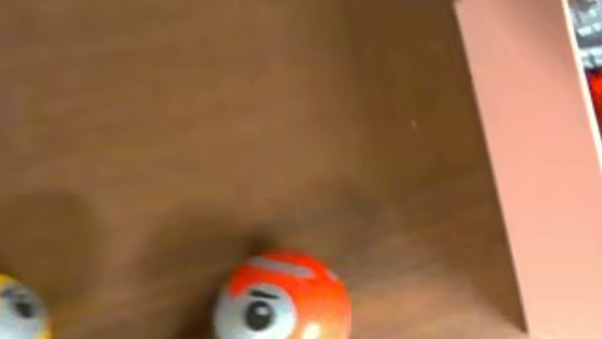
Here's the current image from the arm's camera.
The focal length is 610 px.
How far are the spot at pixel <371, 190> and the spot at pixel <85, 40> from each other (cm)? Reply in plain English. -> Just about 16.3 cm.
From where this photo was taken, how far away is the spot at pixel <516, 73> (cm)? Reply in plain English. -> Maybe 27.5 cm.
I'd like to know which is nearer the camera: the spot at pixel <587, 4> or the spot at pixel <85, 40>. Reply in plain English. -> It looks like the spot at pixel <587, 4> is nearer.
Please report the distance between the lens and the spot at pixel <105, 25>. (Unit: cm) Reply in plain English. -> Depth: 31.6 cm.
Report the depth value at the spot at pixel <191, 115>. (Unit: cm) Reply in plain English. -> About 31.4 cm from the camera.
